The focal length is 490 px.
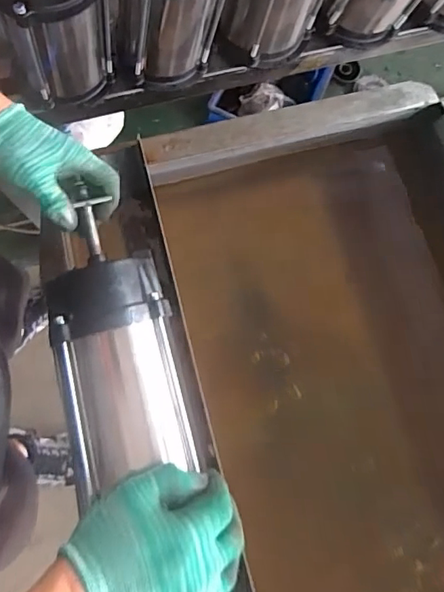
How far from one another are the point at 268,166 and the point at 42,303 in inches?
27.94

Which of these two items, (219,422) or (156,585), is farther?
(219,422)

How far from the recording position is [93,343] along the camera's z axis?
46.9 centimetres

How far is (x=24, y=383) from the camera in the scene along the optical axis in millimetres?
1239

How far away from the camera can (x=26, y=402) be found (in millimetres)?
1244

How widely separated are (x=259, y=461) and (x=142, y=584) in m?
0.402

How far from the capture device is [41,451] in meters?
1.217

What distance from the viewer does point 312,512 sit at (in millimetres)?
803

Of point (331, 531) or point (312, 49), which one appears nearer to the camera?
point (312, 49)

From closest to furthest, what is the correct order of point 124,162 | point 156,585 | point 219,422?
1. point 156,585
2. point 124,162
3. point 219,422

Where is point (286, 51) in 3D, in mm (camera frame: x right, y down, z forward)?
(88, -336, 615)

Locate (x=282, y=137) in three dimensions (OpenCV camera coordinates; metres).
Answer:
(0.080, -0.223, 0.650)

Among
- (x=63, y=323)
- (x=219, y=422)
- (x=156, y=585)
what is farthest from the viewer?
(x=219, y=422)

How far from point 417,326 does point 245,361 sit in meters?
0.268

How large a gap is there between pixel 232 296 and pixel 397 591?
406 millimetres

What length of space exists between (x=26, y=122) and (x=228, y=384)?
50.5 cm

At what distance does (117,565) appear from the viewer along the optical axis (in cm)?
41.5

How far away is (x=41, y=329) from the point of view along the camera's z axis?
48.97 inches

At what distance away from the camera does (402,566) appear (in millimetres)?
799

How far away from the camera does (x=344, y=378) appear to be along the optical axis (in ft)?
2.762

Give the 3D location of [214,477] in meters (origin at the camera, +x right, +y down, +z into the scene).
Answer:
(-0.014, 0.138, 0.482)

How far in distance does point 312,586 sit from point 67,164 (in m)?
0.627
